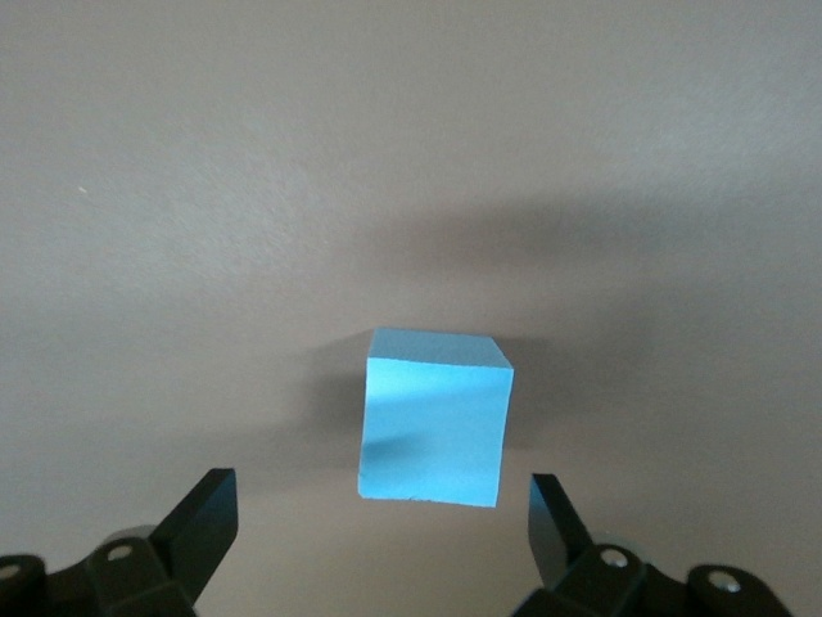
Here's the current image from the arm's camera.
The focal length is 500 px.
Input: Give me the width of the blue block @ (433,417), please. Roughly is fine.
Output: 0.06 meters
